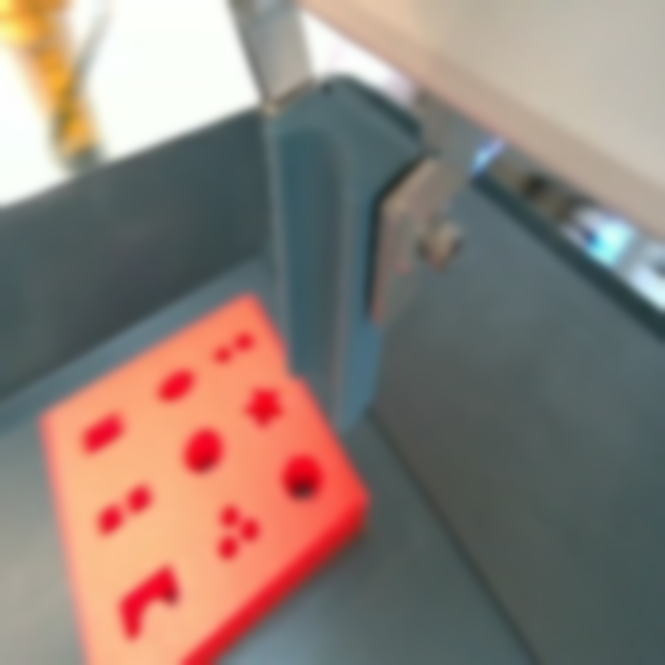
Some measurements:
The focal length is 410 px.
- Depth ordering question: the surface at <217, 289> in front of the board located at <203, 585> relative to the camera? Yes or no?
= no
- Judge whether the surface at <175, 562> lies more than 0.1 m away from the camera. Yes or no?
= yes
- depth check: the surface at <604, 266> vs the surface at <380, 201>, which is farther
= surface at <604, 266>
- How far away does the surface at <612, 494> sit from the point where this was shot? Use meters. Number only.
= 0.31
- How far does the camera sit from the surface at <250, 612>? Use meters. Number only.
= 0.33
